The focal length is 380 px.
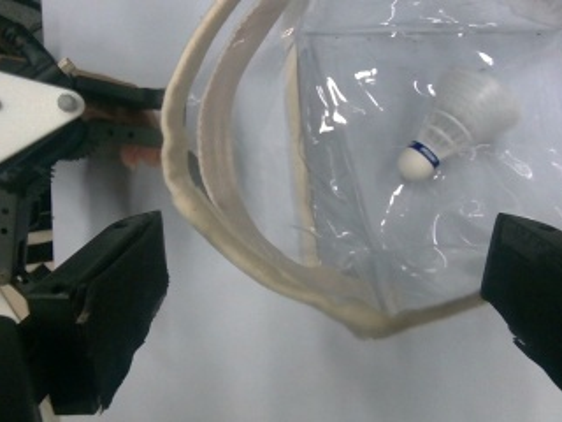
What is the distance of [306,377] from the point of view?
28.6 cm

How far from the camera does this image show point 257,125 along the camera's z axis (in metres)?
0.299

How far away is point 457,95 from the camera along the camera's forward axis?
30.4cm

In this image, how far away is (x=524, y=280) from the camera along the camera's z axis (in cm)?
7.9

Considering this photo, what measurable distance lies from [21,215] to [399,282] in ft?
0.815

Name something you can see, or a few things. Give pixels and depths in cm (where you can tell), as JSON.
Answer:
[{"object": "clear bag", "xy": [441, 218]}, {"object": "white shuttlecock", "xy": [455, 123], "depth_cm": 30.2}]

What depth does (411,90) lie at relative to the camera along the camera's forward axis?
303mm

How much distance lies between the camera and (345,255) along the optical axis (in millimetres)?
292

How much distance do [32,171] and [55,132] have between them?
0.042 meters

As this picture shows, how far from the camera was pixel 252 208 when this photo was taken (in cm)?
29.4

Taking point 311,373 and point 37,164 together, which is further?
point 311,373

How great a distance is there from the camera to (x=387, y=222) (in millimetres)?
295

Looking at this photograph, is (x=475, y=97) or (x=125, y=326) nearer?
(x=125, y=326)

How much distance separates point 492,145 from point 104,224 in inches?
12.24

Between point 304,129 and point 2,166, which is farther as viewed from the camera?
point 304,129

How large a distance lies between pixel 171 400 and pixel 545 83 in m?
0.384

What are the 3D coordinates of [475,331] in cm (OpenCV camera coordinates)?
(15.0, 9.3, 29.1)

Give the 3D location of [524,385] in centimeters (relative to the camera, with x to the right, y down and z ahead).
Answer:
(18.7, 13.4, 28.9)
